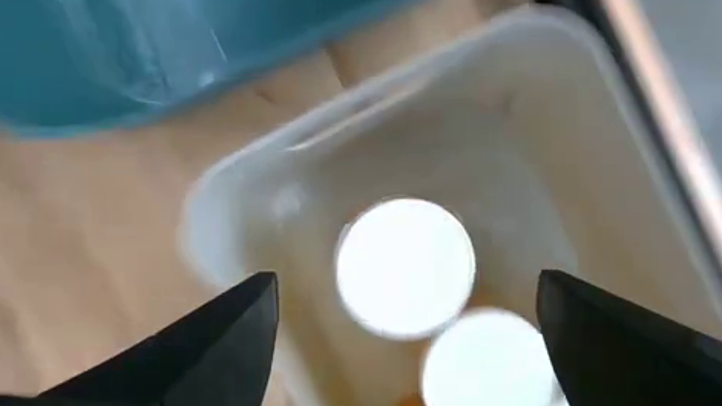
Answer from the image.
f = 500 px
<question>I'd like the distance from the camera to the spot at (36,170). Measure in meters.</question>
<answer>The spot at (36,170) sits about 0.216 meters away.</answer>
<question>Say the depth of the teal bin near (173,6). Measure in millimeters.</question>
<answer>Somewhere near 215 millimeters.</answer>
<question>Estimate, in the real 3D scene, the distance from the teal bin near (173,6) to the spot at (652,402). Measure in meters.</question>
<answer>That's roughly 0.222 meters.</answer>
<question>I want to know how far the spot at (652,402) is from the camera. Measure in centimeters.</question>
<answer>It's about 6.9 centimeters away.</answer>
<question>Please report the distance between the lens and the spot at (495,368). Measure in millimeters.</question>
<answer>Somewhere near 159 millimeters.</answer>
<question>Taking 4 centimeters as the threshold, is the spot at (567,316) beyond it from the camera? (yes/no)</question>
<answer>yes</answer>
